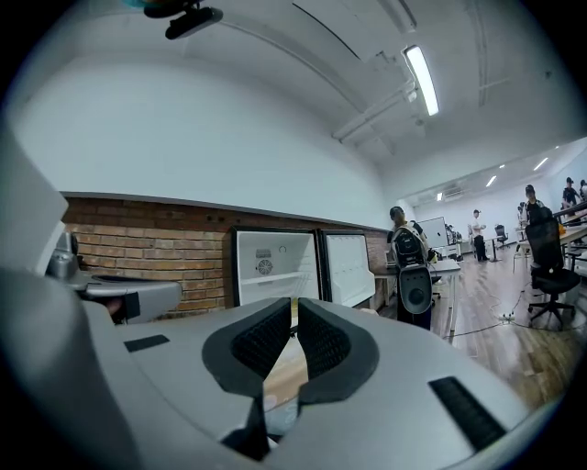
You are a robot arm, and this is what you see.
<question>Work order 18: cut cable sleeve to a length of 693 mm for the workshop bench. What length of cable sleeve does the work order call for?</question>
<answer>693 mm</answer>
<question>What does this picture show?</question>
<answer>A wide-angle view from a robot gripper in a bright workshop, with an open fridge against a brick wall and several people in the background.</answer>
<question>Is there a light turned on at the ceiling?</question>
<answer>Yes, it is on.</answer>
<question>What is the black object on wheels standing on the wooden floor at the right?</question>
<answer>An office chair.</answer>
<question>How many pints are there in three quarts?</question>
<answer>There are six pints in three quarts.</answer>
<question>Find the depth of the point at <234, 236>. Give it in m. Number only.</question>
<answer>0.497</answer>
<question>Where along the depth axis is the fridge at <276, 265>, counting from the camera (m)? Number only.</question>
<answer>0.798</answer>
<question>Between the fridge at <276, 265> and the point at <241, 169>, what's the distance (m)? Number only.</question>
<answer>0.685</answer>
